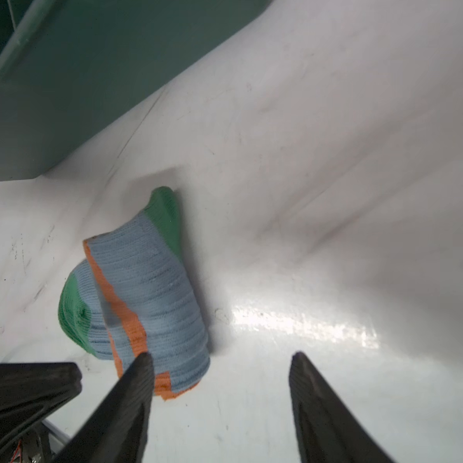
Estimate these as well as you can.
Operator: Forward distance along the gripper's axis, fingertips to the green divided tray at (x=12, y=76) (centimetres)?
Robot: 5.9
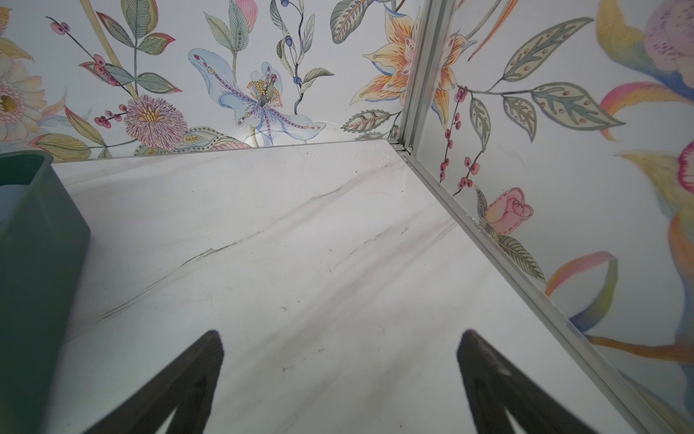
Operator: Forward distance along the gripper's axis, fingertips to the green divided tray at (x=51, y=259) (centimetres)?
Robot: 9.3
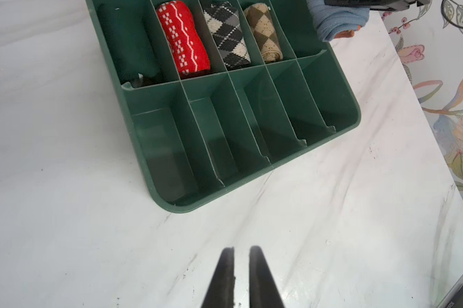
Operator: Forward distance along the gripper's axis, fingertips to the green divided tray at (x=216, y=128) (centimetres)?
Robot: 22.9
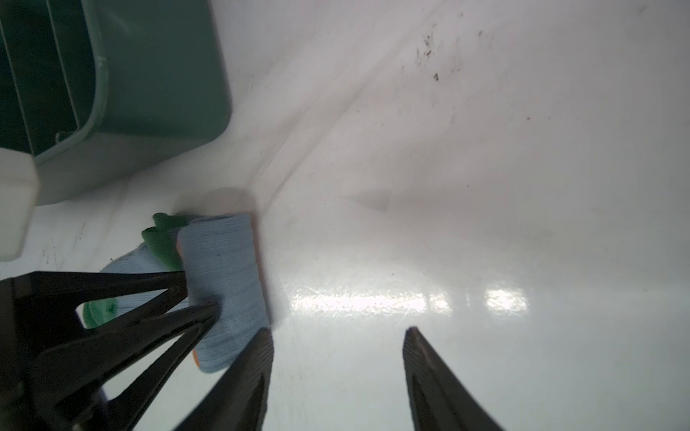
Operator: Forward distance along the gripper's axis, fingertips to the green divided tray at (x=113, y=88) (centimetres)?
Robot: 5.5
